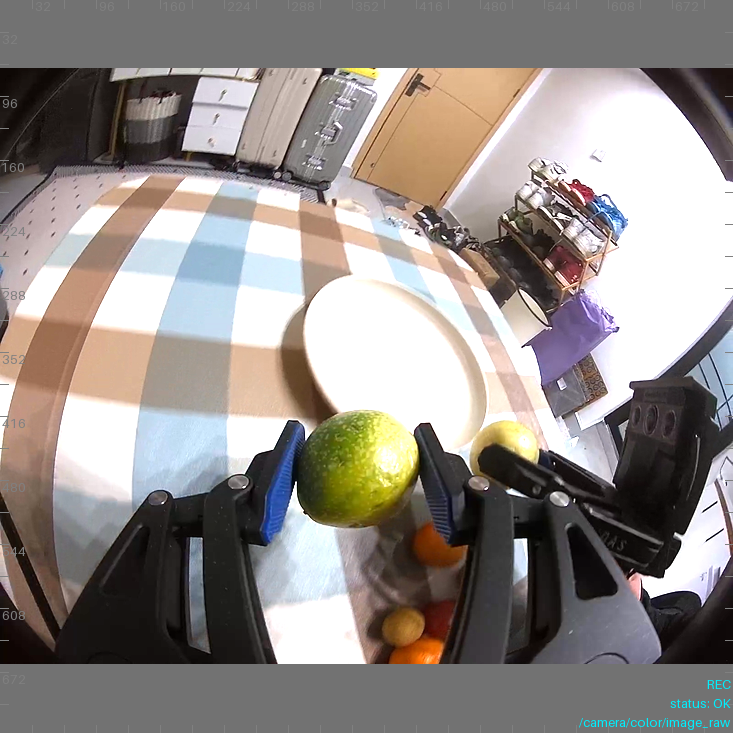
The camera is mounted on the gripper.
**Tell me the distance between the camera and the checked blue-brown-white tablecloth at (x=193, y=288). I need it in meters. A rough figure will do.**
0.23 metres

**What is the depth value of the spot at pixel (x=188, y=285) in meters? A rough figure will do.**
0.23 metres

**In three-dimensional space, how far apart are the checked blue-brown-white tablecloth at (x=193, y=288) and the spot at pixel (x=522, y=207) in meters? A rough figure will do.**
2.20 metres

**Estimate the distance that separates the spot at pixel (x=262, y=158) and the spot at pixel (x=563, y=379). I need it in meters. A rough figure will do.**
2.41 metres

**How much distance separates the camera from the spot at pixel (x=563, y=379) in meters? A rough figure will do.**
1.42 metres

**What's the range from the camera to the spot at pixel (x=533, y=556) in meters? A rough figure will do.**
0.05 metres

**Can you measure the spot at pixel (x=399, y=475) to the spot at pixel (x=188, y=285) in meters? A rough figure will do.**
0.26 metres

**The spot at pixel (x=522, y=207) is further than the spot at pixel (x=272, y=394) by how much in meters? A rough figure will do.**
1.40 metres

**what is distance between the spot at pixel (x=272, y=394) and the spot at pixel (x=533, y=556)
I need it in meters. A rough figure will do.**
0.20 metres

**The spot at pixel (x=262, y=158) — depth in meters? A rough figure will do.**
1.44 metres

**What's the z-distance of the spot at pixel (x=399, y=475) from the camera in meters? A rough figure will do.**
0.09 metres

